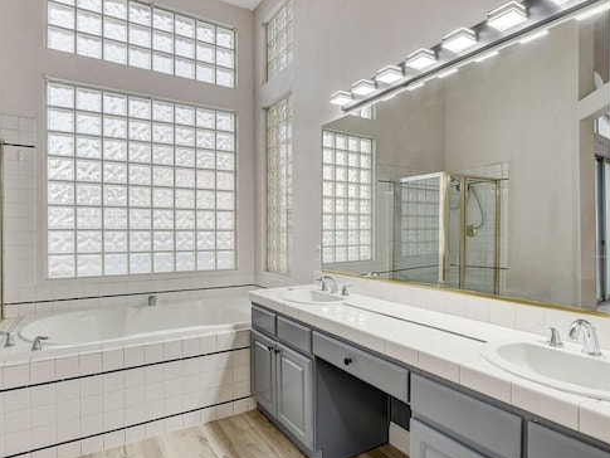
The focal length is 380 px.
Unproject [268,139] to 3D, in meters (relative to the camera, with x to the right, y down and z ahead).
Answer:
(-0.35, -0.86, 3.68)

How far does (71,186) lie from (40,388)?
5.36 ft

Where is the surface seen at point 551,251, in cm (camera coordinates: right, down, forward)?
(90, 8, 142)

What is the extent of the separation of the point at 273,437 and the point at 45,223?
2.31 metres

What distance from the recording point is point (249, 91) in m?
3.80

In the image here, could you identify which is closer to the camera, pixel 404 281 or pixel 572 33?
pixel 572 33

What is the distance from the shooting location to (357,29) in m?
2.40

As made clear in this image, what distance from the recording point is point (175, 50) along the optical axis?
3485mm

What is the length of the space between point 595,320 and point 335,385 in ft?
3.74

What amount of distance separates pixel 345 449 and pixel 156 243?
7.52 feet

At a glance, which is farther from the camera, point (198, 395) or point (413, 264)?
point (198, 395)

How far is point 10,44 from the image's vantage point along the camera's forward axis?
9.14 ft

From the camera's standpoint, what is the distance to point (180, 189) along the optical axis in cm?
346

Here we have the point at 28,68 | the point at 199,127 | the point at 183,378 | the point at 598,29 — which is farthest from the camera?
the point at 199,127

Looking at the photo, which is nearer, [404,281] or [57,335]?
[404,281]

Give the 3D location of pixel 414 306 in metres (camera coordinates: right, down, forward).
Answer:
(0.56, 0.40, 1.96)

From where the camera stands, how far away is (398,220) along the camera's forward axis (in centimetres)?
212

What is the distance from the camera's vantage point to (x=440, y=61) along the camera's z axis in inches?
73.3

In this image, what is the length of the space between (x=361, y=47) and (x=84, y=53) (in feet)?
7.42

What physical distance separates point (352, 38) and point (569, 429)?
231 cm

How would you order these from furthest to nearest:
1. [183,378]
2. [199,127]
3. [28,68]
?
[199,127] → [28,68] → [183,378]

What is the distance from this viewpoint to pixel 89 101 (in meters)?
3.09

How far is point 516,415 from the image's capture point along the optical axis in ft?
3.20
